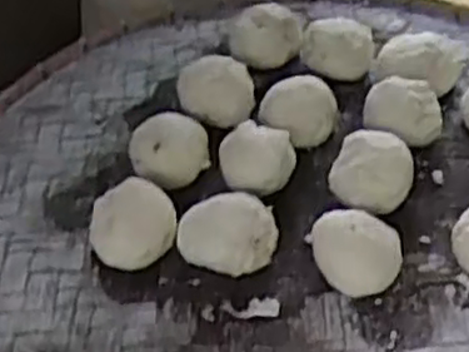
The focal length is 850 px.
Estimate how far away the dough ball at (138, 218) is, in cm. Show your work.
Endpoints: (132, 176), (132, 271)
True size ≈ 8.8 cm
Size in the image = 271 − 176 = 95 px
Distance from the camera = focal length × true size / size in the image = 850 × 8.8 / 95 = 78.7 cm
